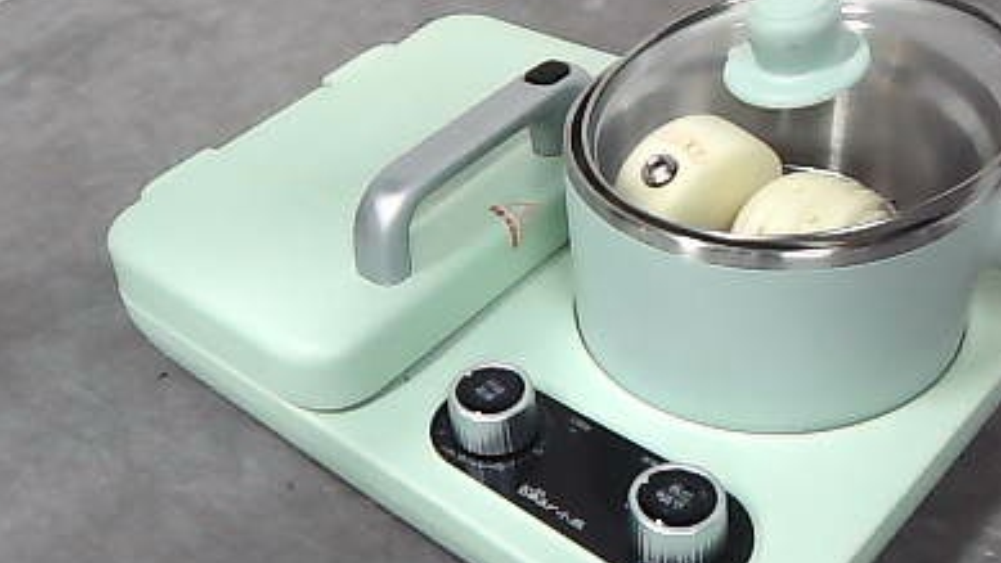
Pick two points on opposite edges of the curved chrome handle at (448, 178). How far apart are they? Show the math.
Actual size ≈ 13.0 cm
Edge pixels: (355, 254), (583, 70)
Size in the image = sqrt((583 - 355)^2 + (254 - 70)^2) = 293 px
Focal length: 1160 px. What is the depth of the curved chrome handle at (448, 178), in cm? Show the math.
Distance from the camera = focal length * actual size / size in the image = 1160 * 13.0 / 293 = 51.5 cm
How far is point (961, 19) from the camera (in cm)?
40.7
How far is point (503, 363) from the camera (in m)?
0.450
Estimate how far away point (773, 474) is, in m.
0.416
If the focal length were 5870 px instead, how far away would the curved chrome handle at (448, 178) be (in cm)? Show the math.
Distance from the camera = focal length * actual size / size in the image = 5870 * 13.0 / 293 = 260.4 cm
